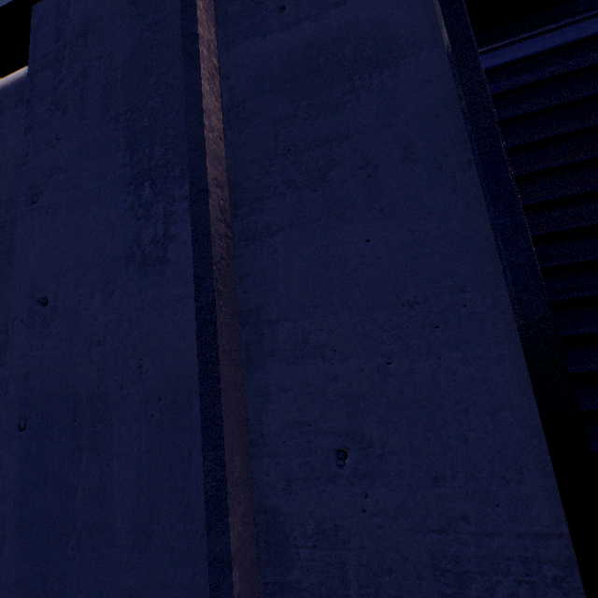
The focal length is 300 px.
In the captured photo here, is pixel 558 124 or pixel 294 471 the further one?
pixel 558 124

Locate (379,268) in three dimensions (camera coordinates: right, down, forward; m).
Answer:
(0.29, -0.11, 1.08)

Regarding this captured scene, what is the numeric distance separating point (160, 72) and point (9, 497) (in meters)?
1.77

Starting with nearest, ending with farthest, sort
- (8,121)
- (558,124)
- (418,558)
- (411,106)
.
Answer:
(418,558) → (411,106) → (558,124) → (8,121)

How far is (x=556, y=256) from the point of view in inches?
46.6

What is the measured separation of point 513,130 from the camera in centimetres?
130

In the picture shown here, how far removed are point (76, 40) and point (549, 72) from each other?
2181 mm

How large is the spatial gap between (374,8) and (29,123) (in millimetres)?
1668

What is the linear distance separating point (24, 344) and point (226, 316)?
864 millimetres

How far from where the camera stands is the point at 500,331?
0.95 m

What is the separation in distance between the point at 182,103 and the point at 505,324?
4.68 ft

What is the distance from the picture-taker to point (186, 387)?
99cm

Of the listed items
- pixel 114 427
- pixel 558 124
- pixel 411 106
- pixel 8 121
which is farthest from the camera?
pixel 8 121

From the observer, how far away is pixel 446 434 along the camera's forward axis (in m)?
0.94

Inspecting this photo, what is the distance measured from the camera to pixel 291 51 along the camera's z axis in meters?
1.34

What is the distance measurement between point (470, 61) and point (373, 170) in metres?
0.48

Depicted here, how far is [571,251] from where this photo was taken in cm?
117

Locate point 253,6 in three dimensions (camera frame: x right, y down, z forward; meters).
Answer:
(-0.22, -1.41, 1.44)

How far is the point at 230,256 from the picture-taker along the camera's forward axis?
1.23 metres

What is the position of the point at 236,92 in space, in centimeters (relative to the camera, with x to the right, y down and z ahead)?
(-29, -96, 139)

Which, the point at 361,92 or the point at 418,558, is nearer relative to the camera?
the point at 418,558

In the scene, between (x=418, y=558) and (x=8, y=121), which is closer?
(x=418, y=558)

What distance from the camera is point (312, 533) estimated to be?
3.30 feet
